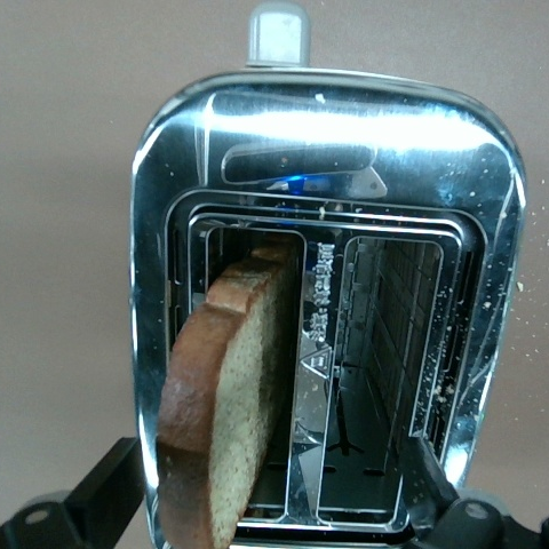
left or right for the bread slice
left
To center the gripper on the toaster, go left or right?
right
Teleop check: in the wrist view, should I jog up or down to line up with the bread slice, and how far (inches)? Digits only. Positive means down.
-1.2
